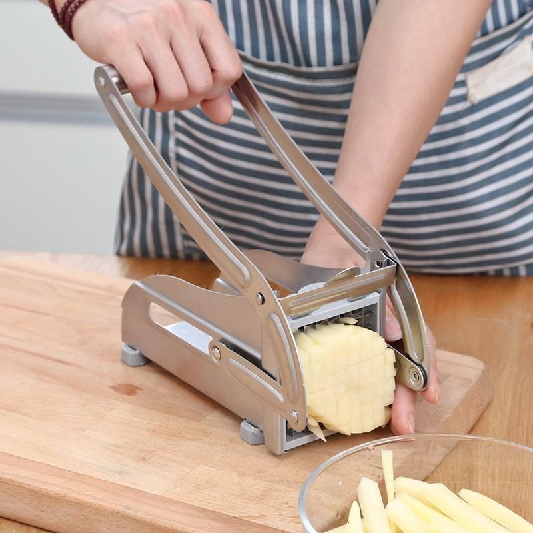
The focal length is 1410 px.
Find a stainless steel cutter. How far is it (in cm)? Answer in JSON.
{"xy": [244, 297], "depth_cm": 81.4}
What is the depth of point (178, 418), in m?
0.864
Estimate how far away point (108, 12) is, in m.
0.899
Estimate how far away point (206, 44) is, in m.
0.889
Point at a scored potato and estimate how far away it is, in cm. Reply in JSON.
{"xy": [346, 377], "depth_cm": 80.7}
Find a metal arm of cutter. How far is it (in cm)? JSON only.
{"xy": [214, 249], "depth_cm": 80.8}
